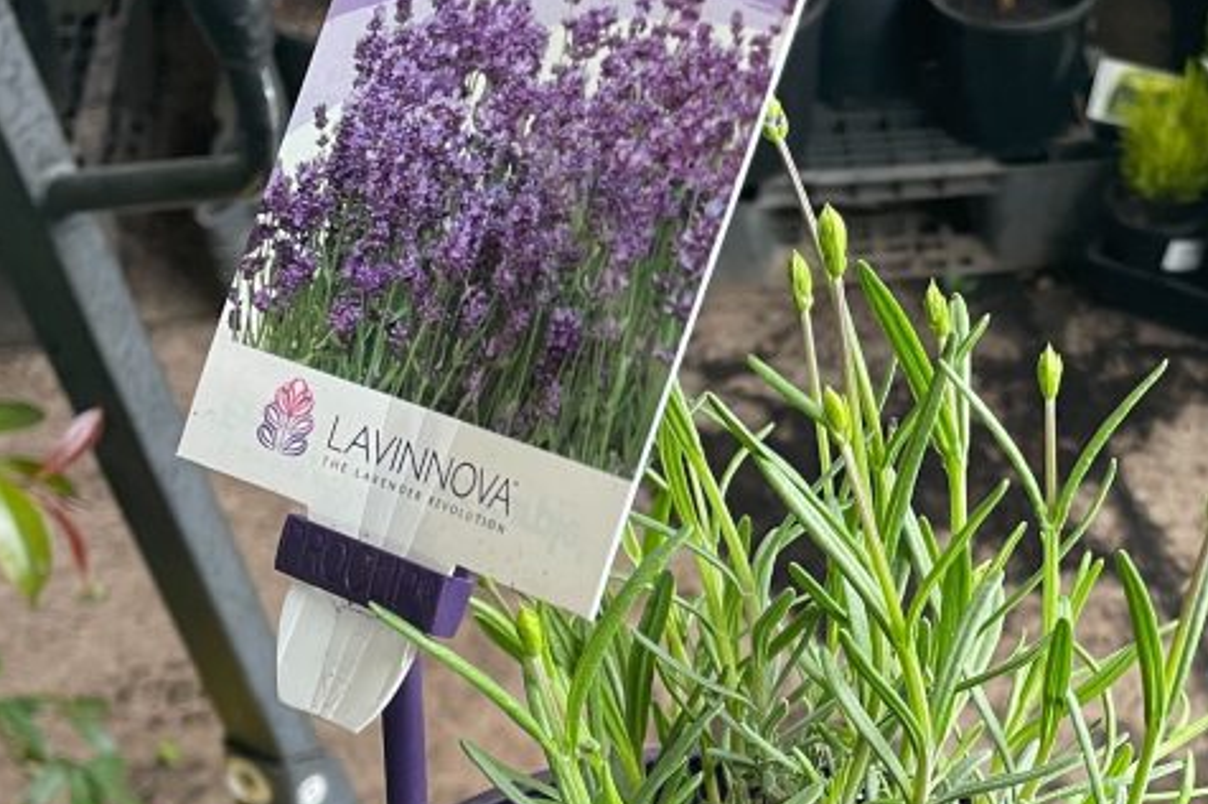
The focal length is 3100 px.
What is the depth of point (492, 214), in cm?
48.8
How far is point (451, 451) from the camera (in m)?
0.487
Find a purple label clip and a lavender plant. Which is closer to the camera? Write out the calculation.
Purple label clip: pixel (372, 576), depth ≈ 49.8 cm
Lavender plant: pixel (850, 726), depth ≈ 58.2 cm
Compare the depths: 49.8 < 58.2
Closer to the camera: purple label clip
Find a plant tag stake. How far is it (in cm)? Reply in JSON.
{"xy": [558, 49], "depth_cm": 48.4}
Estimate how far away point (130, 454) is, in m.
0.777
